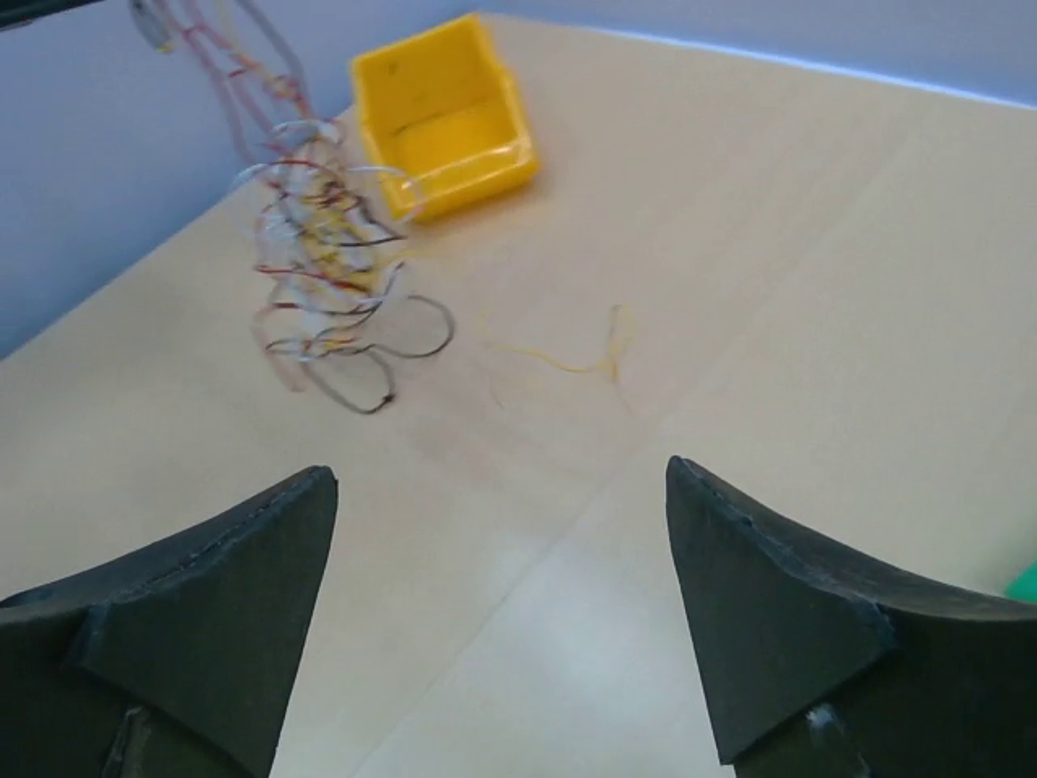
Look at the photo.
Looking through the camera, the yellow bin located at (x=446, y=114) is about 59.8 cm away.
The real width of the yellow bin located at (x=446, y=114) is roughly 12.6 cm.
